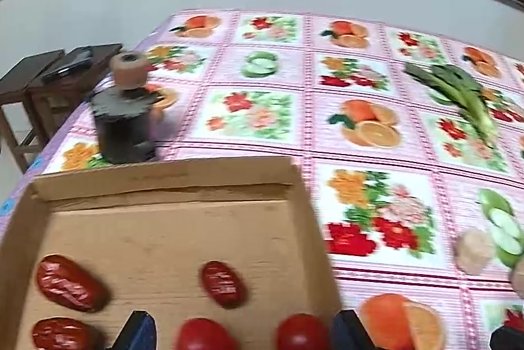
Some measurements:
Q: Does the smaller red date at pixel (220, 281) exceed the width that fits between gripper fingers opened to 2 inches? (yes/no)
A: No
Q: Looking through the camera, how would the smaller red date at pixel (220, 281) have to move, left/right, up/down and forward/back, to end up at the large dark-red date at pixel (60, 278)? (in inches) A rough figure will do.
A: left: 4, up: 0, back: 1
